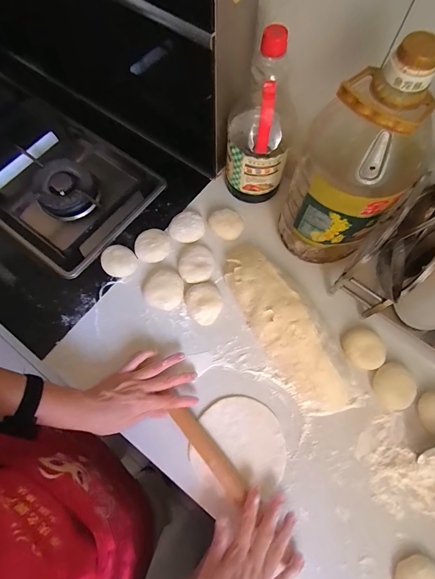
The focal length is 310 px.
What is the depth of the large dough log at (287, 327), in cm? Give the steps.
Edge pixels: (236, 245), (336, 411)
Physical size: about 32.7 cm
Apparent size = sqrt((336 - 236)^2 + (411 - 245)^2) = 194 px
Distance from the camera = focal length * physical size / apparent size = 310 * 32.7 / 194 = 52.3 cm
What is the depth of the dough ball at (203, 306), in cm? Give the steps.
Edge pixels: (203, 282), (203, 325)
Physical size: about 7.8 cm
Apparent size = 325 - 282 = 43 px
Distance from the camera = focal length * physical size / apparent size = 310 * 7.8 / 43 = 56.2 cm
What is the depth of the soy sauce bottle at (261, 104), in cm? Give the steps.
Edge pixels: (265, 26), (255, 203)
Physical size: about 29.5 cm
Apparent size = sqrt((265 - 255)^2 + (203 - 26)^2) = 177 px
Distance from the camera = focal length * physical size / apparent size = 310 * 29.5 / 177 = 51.7 cm
